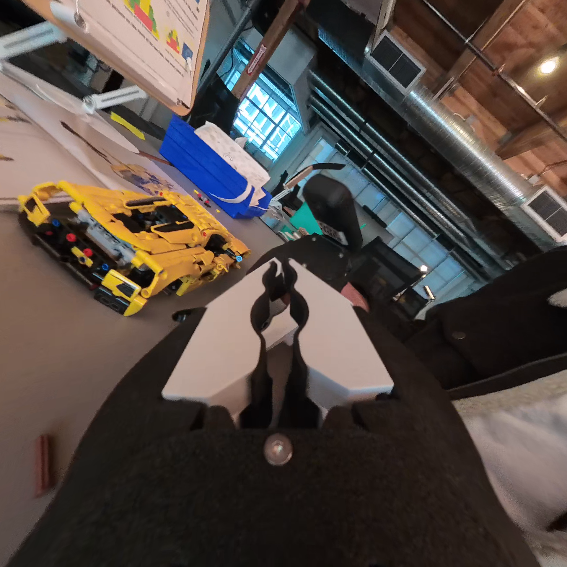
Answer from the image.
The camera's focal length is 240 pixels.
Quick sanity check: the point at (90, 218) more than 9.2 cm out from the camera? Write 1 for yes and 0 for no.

1

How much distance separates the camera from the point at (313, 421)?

The camera depth at the point at (313, 421) is 21.8 cm.

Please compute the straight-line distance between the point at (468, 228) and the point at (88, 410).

The estimated distance from the point at (88, 410) to the point at (468, 228) is 622.7 cm.

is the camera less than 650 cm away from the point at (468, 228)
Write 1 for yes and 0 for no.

1

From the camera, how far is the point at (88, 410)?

From the viewpoint of this photo, the point at (88, 410) is 13.1 cm away.

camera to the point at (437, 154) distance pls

The distance from the camera to the point at (437, 154) is 457.1 cm.

